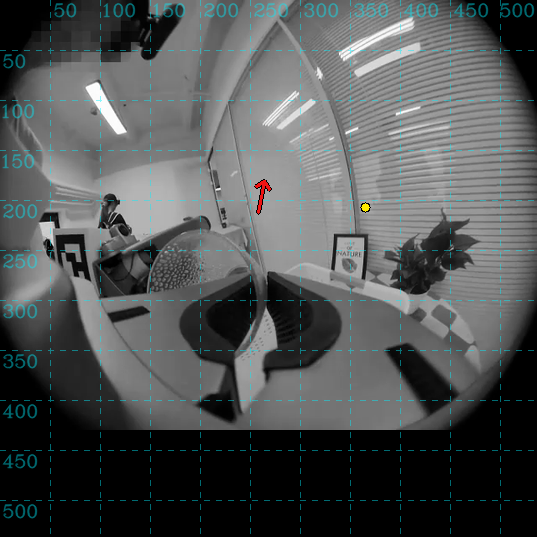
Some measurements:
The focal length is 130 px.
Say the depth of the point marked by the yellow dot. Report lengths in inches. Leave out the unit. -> 18.9
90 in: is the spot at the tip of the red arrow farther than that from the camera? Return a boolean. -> false
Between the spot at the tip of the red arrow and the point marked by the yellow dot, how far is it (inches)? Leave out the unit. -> 32.5
